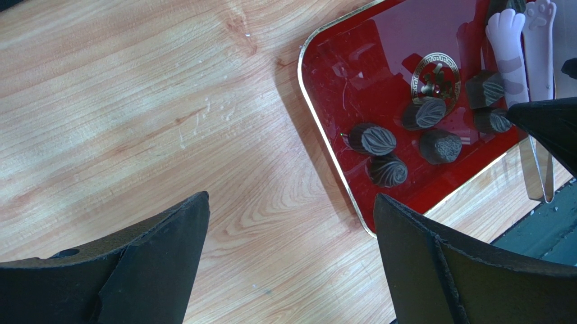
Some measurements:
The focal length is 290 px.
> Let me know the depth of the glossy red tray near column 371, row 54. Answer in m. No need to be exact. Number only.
0.22
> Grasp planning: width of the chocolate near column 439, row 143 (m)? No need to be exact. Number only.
0.03
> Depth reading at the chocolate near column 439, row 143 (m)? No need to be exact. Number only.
0.24
